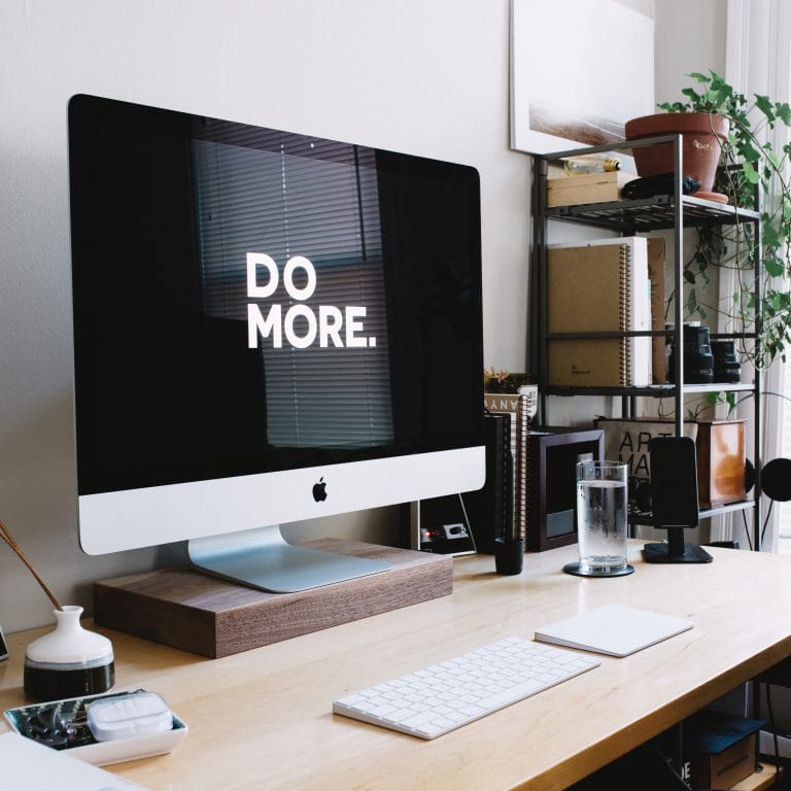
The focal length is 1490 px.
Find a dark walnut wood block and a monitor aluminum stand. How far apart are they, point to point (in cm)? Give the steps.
Dark walnut wood block: pixel (264, 613), depth ≈ 154.3 cm
Monitor aluminum stand: pixel (276, 561), depth ≈ 169.1 cm
Offset in the image plane ≈ 3.7 cm
Depth offset = 169.1 − 154.3 = 14.8 cm
Distance = √(offset in the image plane² + depth offset²) = √(3.7² + 14.8²) = 15.3 cm
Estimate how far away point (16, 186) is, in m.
1.61
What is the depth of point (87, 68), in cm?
167.3
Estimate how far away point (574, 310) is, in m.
2.37
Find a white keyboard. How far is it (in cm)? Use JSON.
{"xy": [465, 687], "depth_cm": 140.3}
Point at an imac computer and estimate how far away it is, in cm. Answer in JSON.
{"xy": [267, 338], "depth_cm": 162.5}
